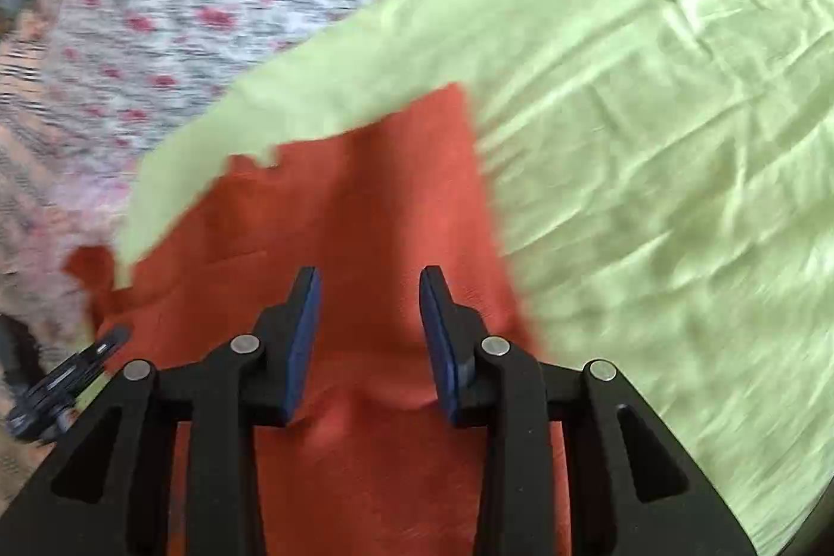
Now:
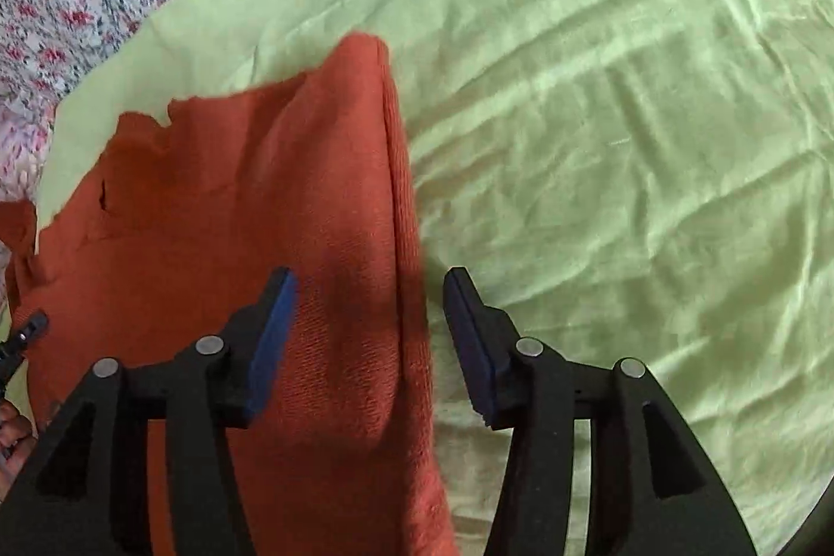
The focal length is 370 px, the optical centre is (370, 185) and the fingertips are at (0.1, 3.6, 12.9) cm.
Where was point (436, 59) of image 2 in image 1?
[474, 100]
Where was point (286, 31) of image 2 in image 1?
[364, 90]
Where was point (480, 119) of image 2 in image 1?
[508, 133]
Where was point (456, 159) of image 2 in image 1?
[493, 162]
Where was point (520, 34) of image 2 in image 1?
[527, 75]
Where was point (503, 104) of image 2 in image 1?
[521, 122]
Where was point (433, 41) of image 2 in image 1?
[470, 88]
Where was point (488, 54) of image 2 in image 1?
[507, 92]
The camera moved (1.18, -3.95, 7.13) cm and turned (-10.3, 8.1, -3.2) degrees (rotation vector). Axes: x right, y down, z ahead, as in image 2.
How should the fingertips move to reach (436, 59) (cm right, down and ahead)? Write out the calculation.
Match in image 1: (474, 100)
Lens distortion: small
With the camera's turn undone = (474, 100) rotated by (10.3, -8.1, 3.2) degrees = (430, 35)
Disparity in y = 35 - 59 = -24 px
Pixels from centre = 35 - 185 = -150 px
Depth = (focal length * move down - pixels from centre * move ahead) / disparity = (370 * (-3.95) - (-150) * 7.13) / (-24) = (-1461.5 - (-1069.5)) / (-24) = -392 / (-24) = 16.3 cm
Right of the camera ≈ 3.1 cm
Down from the camera ≈ -5.8 cm
From the fingertips = (right, down, depth) - fingertips = (3.1, -5.8, 16.3) - (0.1, 3.6, 12.9) = (3.0, -9.4, 3.4) cm
Between the fingers? no
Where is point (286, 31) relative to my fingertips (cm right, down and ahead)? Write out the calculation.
Match in image 1: (364, 90)
Lens distortion: too large to triangulate
Estimated depth ≈ 22.3 cm
Right of the camera ≈ -5.5 cm
Down from the camera ≈ -10.0 cm
From the fingertips = (right, down, depth) - fingertips = (-5.5, -10.0, 22.3) - (0.1, 3.6, 12.9) = (-5.6, -13.6, 9.4) cm
Between the fingers? no
